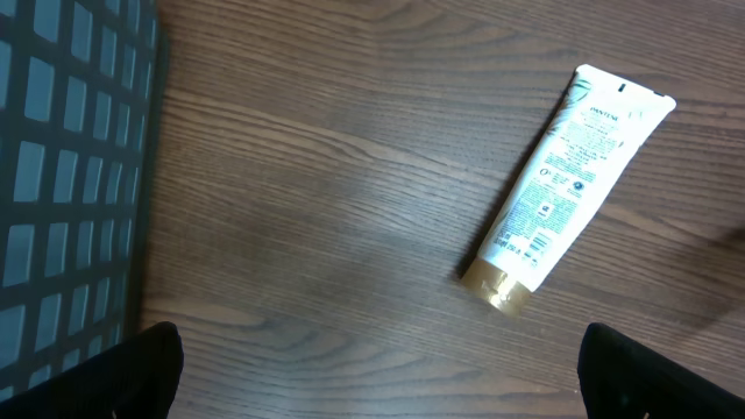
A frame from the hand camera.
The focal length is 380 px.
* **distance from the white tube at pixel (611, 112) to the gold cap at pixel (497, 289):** 16 cm
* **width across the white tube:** 6 cm
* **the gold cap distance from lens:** 27 cm
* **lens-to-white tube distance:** 29 cm
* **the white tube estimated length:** 20 cm
